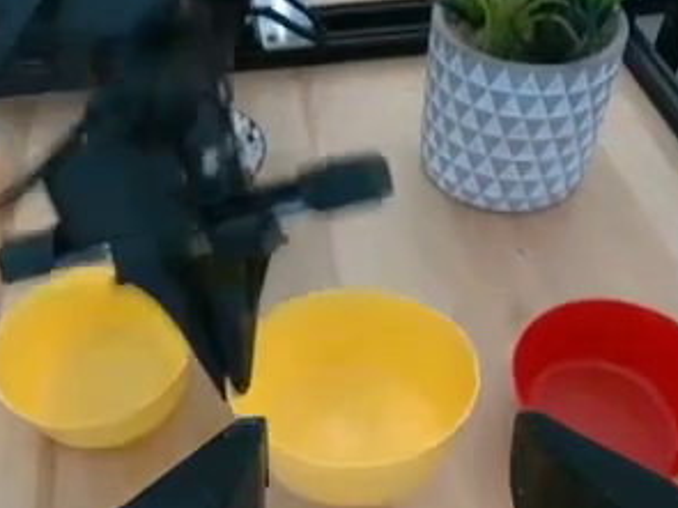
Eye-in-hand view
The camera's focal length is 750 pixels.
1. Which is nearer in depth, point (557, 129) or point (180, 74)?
That's point (180, 74).
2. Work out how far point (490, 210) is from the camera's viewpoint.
Point (490, 210) sits about 56.4 cm away.
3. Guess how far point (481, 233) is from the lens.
I'd estimate 55.2 cm.
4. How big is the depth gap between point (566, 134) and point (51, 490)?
My estimate is 11.1 cm.
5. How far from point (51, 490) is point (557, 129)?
Close to 39.2 cm.
